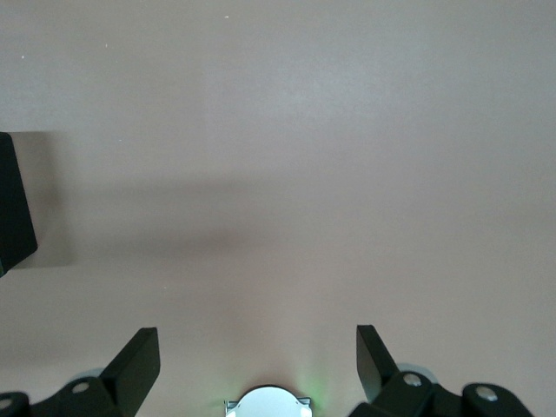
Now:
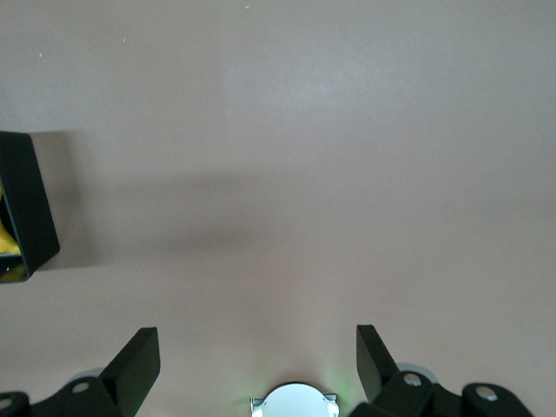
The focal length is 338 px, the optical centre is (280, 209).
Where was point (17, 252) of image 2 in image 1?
out of view
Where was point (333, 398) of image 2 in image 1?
[306, 402]
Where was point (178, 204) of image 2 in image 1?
[156, 206]
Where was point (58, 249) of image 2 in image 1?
[35, 248]
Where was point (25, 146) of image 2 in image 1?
[5, 145]
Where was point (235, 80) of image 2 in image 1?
[214, 87]
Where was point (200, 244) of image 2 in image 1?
[177, 246]
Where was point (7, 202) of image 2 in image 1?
out of view
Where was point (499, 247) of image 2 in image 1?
[470, 255]
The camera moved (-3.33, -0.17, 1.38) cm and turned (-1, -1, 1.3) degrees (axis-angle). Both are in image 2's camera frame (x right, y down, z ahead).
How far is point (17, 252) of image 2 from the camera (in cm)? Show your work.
Same point in image 1: out of view, so can't triangulate
Estimated depth ≈ 59.5 cm
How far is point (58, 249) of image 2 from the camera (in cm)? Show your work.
Same point in image 1: (35, 248)
Lens distortion: small
Corrected for the turn = (35, 248) rotated by (1, 1, -1.3) degrees = (45, 247)
Parallax in x = 45 − 58 = -13 px
Pixels from centre = 45 − 280 = -235 px
Depth = (focal length × move right − pixels from centre × move ahead) / parallax = (338 × (-3.33) − (-235) × 1.38) / (-13) = (-1125.54 − (-324.3)) / (-13) = -801.24 / (-13) = 61.6 cm
